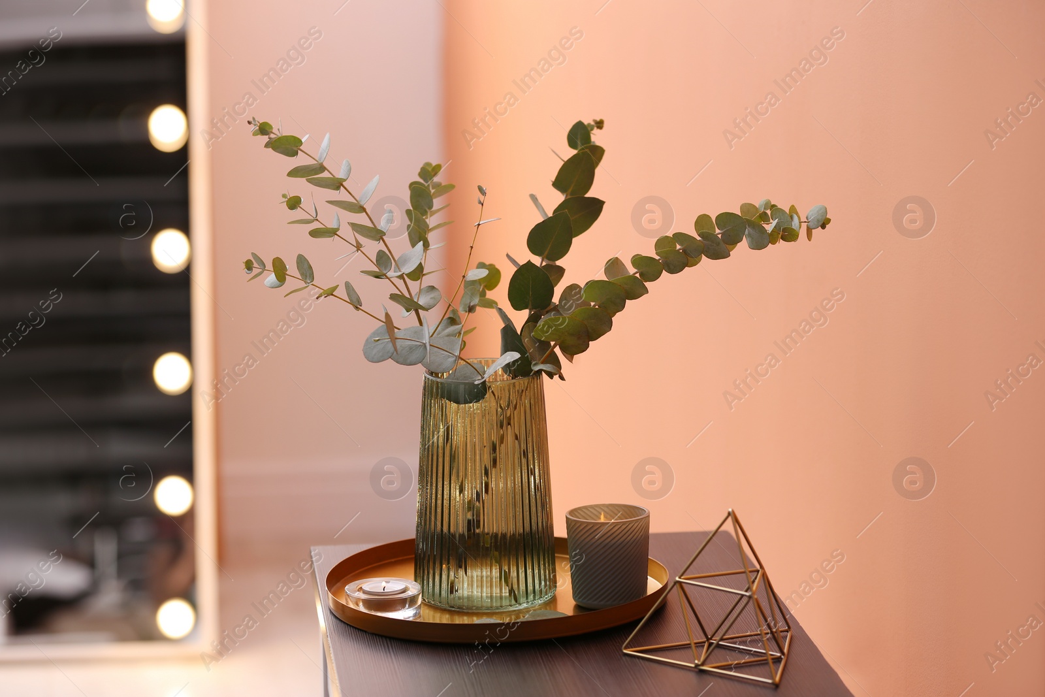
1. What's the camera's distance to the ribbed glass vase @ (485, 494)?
About 114.9 centimetres.
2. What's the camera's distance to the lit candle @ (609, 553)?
About 117.4 centimetres.
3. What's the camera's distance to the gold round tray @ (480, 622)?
About 112.7 centimetres.
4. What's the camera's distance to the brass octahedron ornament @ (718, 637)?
About 110.5 centimetres.
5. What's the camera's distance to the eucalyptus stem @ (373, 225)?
About 118.5 centimetres.
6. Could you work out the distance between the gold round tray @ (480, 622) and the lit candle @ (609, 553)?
Around 13.2 centimetres, point to point.
